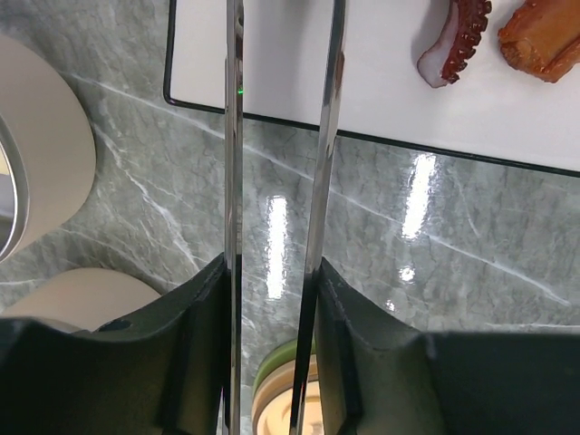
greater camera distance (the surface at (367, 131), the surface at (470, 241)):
surface at (470, 241)
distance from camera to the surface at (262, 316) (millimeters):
241
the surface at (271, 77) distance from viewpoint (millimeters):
165
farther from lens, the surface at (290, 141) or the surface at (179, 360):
surface at (290, 141)
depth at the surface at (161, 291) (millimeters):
241
